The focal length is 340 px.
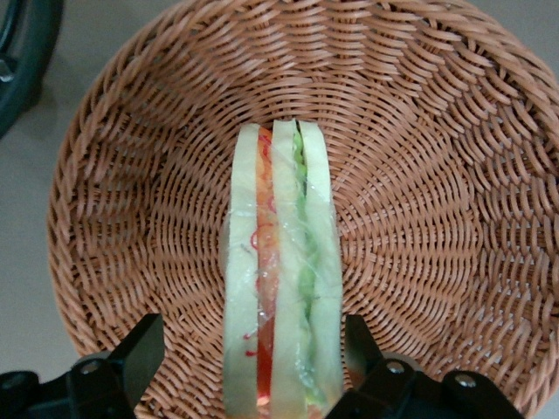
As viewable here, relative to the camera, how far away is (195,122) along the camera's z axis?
214 mm

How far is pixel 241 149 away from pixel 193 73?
2.18 inches

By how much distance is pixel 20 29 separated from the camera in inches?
8.90

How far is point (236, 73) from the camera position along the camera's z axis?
200 mm

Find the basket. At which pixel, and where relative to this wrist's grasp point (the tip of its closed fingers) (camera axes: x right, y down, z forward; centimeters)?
(419, 175), offset (9.8, -7.7, 4.6)

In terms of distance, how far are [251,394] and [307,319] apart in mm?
34

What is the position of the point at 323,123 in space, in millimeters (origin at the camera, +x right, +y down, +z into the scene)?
(26, -56, 211)

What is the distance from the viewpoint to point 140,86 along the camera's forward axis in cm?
18.3

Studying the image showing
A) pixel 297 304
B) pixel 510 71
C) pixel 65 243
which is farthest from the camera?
pixel 65 243

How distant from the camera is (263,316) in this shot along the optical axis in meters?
0.13

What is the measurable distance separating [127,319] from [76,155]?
0.10 m

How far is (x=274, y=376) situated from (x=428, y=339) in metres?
0.14

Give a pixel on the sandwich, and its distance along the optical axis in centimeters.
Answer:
[279, 262], 13.9 centimeters

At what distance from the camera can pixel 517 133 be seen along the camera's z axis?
0.18 metres

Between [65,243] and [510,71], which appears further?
[65,243]

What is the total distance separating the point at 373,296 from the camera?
0.22 m

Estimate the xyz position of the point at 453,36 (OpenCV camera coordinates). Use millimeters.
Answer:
(84, -87, 164)

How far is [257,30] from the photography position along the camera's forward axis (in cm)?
18.1

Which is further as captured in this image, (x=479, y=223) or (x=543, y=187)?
(x=479, y=223)
